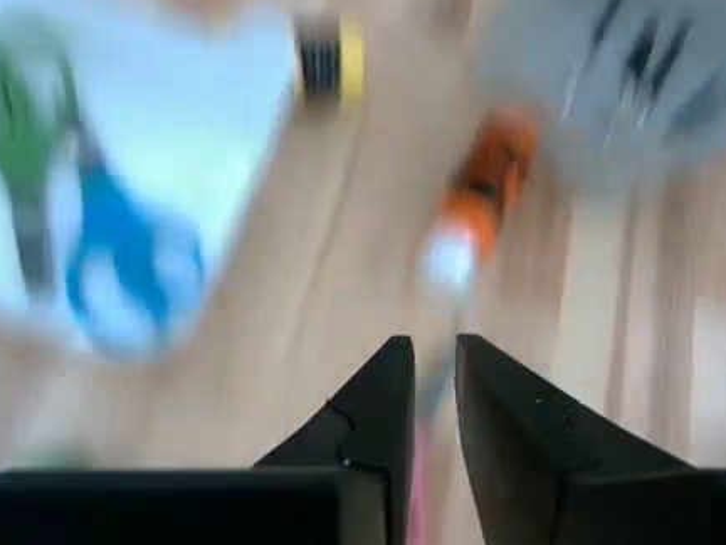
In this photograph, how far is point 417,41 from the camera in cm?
33.1

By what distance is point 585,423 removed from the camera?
0.222 feet

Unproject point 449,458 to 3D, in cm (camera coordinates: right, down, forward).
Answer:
(4.1, 8.8, 25.6)

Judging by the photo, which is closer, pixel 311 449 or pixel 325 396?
pixel 311 449

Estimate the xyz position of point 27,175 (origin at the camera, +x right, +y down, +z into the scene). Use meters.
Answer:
(-0.145, -0.042, 0.242)

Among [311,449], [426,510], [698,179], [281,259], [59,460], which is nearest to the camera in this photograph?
[311,449]

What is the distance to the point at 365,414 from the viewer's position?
0.232 ft

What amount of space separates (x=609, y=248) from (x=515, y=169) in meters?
0.086

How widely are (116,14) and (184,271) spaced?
0.364ft

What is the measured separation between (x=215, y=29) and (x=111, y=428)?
0.211 m

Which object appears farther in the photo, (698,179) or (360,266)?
(698,179)

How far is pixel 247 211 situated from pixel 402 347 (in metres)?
0.191

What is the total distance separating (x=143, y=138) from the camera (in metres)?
0.268

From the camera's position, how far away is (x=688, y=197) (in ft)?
1.119

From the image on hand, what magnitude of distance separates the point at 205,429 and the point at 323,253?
9.8cm

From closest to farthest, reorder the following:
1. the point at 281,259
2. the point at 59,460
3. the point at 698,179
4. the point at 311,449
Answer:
the point at 311,449 < the point at 59,460 < the point at 281,259 < the point at 698,179

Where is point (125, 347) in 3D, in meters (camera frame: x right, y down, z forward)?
(-0.102, 0.032, 0.238)

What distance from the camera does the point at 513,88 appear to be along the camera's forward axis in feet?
1.074

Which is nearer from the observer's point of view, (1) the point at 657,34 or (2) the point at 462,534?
(2) the point at 462,534

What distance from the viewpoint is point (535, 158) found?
0.321 meters

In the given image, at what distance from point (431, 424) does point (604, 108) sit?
0.759 feet

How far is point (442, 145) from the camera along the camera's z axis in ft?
1.020

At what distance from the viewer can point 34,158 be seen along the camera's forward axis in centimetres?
24.5
